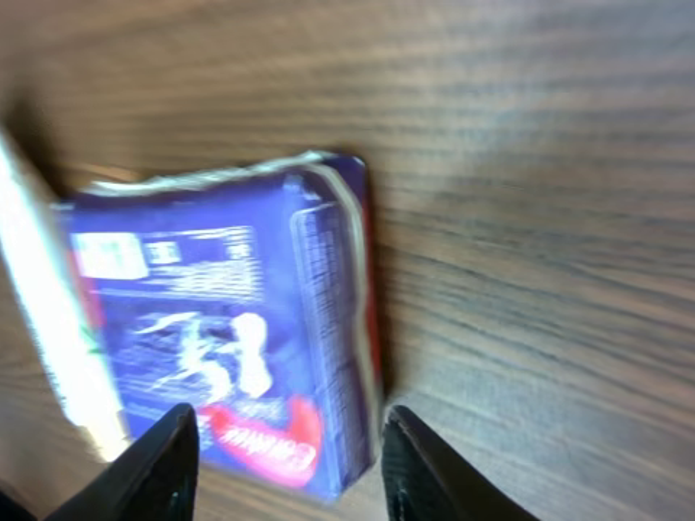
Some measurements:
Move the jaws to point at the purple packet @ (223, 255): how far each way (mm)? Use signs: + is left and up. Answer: +22, +6
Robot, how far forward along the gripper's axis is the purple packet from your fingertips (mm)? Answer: 74
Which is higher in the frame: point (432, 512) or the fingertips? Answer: the fingertips
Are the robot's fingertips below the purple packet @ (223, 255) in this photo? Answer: yes
